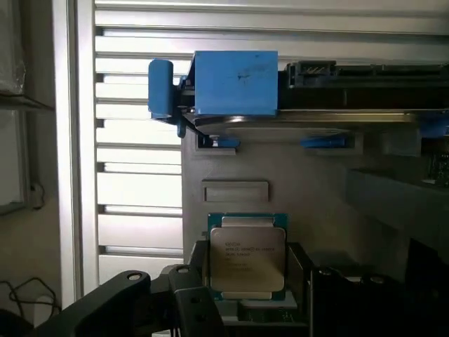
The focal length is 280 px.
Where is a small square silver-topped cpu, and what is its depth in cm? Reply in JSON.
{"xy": [247, 256], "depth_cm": 14.2}
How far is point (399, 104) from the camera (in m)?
0.089
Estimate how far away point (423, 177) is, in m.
0.225
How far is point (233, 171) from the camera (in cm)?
24.2
